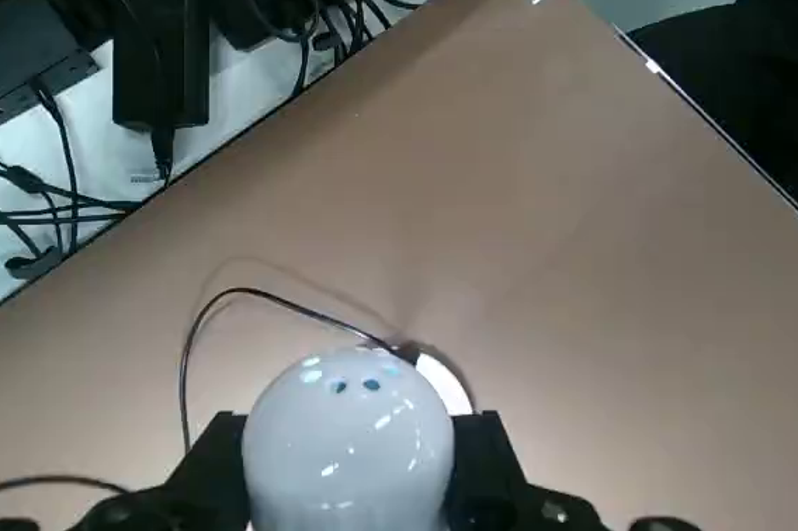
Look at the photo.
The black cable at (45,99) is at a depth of 0.525m.
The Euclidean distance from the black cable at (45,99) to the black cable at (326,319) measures 0.351m.
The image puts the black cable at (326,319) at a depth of 0.494m.
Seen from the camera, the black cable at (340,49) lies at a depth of 0.563m.
